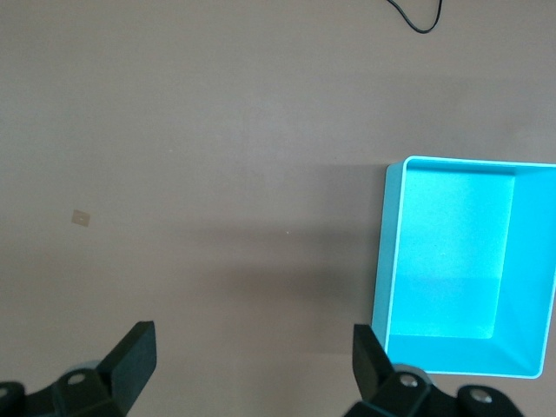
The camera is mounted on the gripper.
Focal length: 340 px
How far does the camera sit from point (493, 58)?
21.5 inches from the camera.
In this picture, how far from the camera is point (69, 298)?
23.2 inches.
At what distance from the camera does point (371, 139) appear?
Approximately 22.1 inches.
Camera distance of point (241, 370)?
About 23.8 inches from the camera.
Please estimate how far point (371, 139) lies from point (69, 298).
Best guess: 23.3 inches.
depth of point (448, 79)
About 21.7 inches.
